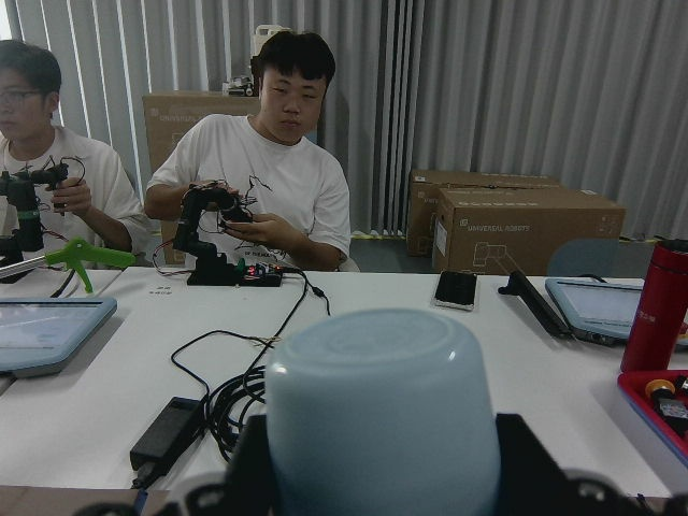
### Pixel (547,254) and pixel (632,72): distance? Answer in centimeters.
137.1 centimeters

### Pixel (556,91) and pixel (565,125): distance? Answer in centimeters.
22.3 centimeters

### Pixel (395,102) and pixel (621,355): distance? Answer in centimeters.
252.9 centimeters

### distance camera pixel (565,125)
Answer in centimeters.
318.5 centimeters

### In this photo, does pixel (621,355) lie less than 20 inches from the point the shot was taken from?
nope

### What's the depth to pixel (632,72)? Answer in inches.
120.4 inches

